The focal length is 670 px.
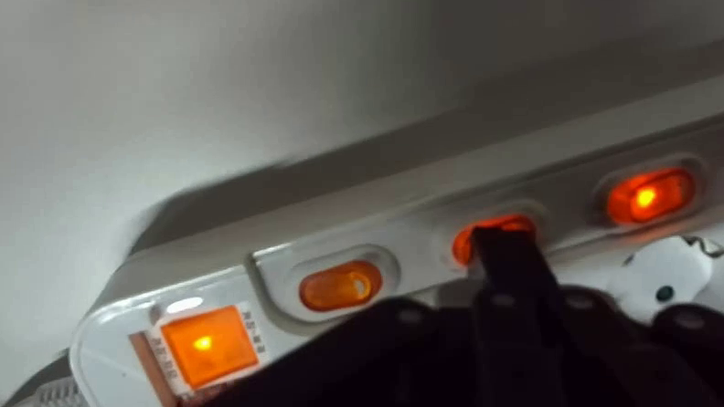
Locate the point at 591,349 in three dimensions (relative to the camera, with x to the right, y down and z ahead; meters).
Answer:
(0.037, 0.024, 0.108)

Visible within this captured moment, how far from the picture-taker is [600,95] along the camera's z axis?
200 millimetres

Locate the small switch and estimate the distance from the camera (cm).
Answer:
(342,286), 17.5 cm

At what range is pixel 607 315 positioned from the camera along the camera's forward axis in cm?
12.3

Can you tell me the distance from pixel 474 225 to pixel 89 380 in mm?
110

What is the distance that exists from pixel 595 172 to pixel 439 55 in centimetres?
5.8

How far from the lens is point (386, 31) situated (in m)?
0.192

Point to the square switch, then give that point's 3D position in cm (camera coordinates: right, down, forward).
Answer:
(208, 344), at (-4.0, 3.7, 17.8)

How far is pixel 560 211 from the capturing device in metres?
0.170

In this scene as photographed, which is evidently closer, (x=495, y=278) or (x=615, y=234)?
(x=495, y=278)

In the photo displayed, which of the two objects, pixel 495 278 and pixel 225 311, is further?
pixel 225 311

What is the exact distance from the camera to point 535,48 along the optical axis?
0.195 meters

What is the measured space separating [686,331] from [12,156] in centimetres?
18.4

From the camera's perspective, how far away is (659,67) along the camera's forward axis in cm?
19.8

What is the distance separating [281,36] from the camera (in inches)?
7.51

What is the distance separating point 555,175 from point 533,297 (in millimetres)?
46

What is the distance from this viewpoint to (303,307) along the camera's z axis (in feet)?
0.580

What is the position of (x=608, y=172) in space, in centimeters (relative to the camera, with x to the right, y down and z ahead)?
(6.2, -0.8, 16.7)

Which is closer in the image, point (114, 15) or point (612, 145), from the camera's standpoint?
point (612, 145)
